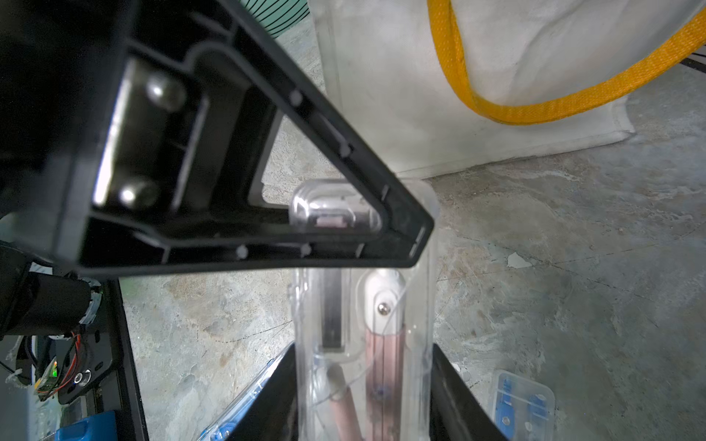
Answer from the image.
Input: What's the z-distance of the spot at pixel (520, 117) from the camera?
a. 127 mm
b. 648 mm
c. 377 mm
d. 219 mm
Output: d
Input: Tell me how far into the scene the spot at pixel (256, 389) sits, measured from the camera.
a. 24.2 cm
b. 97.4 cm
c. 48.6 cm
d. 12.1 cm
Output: a
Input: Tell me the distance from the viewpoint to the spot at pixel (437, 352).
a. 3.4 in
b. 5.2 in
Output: a
